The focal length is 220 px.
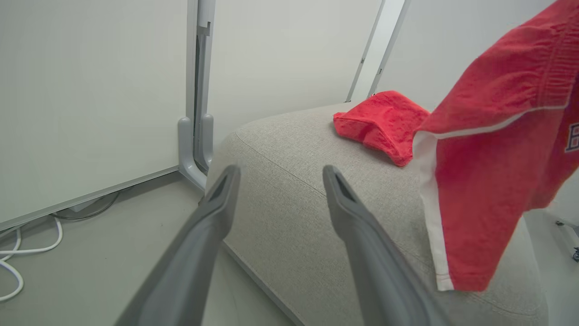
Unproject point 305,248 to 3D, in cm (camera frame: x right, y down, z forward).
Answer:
(2.4, 13.2, 31.5)

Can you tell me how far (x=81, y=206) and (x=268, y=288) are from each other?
0.562m

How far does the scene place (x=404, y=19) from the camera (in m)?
1.178

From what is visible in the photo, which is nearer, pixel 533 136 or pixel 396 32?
pixel 533 136

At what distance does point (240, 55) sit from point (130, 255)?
624mm

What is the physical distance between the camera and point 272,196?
34.6 centimetres

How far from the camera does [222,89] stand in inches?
27.75

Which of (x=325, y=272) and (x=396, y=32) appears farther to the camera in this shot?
(x=396, y=32)

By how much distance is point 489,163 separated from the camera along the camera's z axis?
0.203 metres

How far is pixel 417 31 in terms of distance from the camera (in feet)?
3.759

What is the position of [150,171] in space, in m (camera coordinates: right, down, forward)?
(-0.406, 0.046, 0.645)

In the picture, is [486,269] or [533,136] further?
[486,269]

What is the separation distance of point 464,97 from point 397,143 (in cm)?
17.3

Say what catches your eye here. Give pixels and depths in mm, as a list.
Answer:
- seat (294,218): 323 mm
- hanging garment (489,181): 204 mm

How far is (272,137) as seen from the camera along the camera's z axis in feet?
1.334

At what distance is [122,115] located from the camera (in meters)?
0.518

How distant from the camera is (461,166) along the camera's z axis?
0.222 meters

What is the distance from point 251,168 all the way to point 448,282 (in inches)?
11.74
